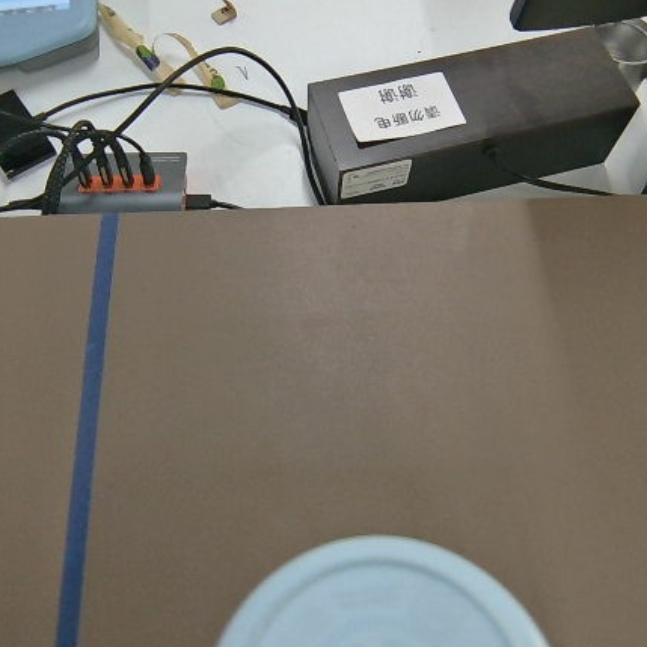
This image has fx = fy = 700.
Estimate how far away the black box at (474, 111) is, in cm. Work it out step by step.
Real span ~ 10.0 cm
Endpoints: (463, 54), (490, 188)
Span in pixels = sqrt((490 - 463)**2 + (188 - 54)**2) = 137 px
Distance from the camera = focal length * real span / span in pixels = 700 * 10.0 / 137 = 51.1 cm
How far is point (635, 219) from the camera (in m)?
0.414
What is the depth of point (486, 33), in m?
0.615
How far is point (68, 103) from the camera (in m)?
0.566
